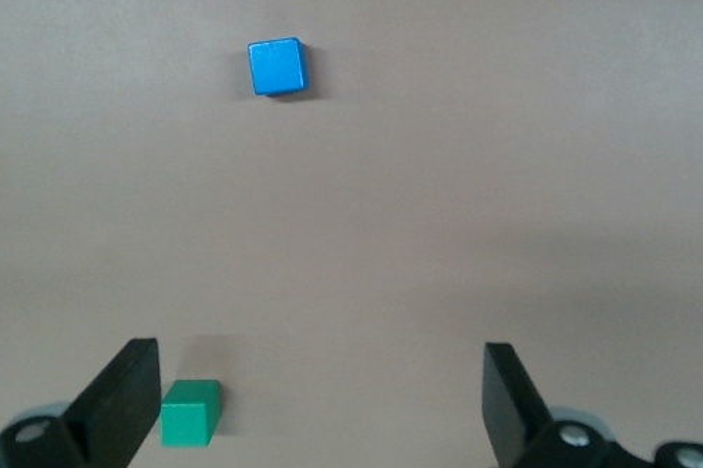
the blue block at (276, 60) depth along approach from fingertips ... 38.5 cm
TCP centering move for the blue block at (276, 60) ... left: 6.9 cm and up: 10.8 cm
